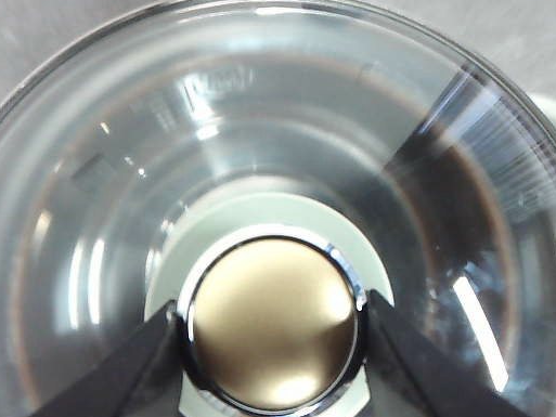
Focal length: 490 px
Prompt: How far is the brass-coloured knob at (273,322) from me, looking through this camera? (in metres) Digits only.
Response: 0.12

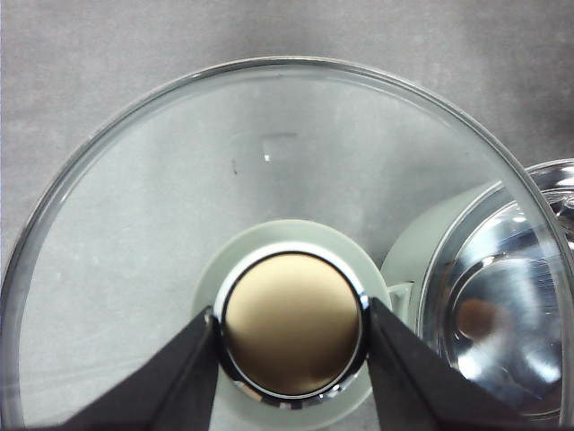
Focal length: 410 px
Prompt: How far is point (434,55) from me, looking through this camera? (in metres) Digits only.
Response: 0.43

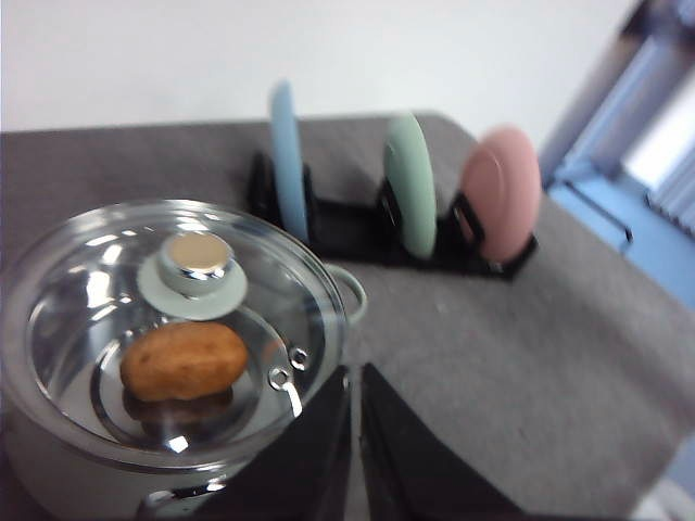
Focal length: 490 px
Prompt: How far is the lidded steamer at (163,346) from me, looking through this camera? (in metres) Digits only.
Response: 0.38

